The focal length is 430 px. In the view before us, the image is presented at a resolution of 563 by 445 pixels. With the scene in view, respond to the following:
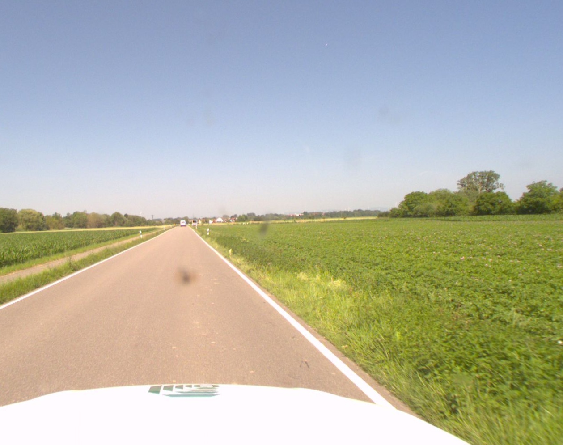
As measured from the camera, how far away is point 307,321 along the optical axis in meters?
6.89

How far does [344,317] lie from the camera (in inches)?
248

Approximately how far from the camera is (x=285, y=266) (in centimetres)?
1172

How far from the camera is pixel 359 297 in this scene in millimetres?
7967

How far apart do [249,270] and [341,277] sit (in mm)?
3241

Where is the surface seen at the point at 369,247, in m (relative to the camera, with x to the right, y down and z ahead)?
(4.06, 1.19, 23.41)

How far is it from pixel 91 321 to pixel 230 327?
2268 millimetres

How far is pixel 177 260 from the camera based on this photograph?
56.9 ft

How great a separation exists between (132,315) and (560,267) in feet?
37.7

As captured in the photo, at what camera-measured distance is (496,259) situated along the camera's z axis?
16319 mm

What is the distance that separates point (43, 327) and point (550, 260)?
15382mm

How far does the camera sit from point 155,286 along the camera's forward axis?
400 inches

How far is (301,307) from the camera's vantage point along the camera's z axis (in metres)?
7.79

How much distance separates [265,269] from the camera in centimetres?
1228

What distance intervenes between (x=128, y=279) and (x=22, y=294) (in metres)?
2.90

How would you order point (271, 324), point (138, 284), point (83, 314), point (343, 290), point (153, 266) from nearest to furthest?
point (271, 324)
point (83, 314)
point (343, 290)
point (138, 284)
point (153, 266)

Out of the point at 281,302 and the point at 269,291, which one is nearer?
the point at 281,302

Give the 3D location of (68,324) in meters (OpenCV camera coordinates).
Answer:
(-3.36, 1.60, 6.29)

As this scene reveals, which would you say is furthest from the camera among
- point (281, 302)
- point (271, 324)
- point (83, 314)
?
point (281, 302)

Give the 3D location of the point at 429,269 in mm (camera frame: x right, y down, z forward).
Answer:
(3919, 1284, 13580)

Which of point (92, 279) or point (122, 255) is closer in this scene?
point (92, 279)

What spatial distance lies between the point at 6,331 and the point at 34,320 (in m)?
0.74
